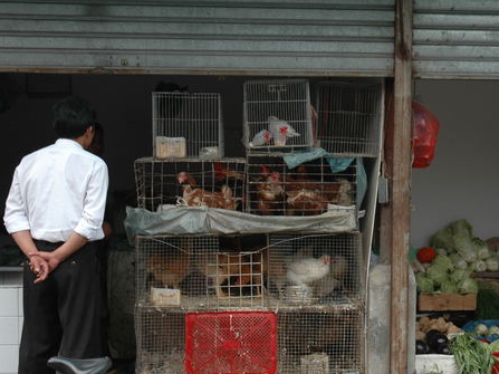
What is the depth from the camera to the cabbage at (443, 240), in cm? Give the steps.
Edge pixels: (428, 241), (454, 241)
Actual size across the view ≈ 28.8 cm
Size in the image = 454 − 428 = 26 px
Focal length ≈ 850 px
Distance = focal length × actual size ÷ size in the image = 850 × 28.8 ÷ 26 = 941.5 cm
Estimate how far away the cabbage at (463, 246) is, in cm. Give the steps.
Edge pixels: (466, 235), (466, 260)
Actual size across the view ≈ 28.0 cm
Size in the image = 260 − 235 = 25 px
Distance = focal length × actual size ÷ size in the image = 850 × 28.0 ÷ 25 = 952.0 cm
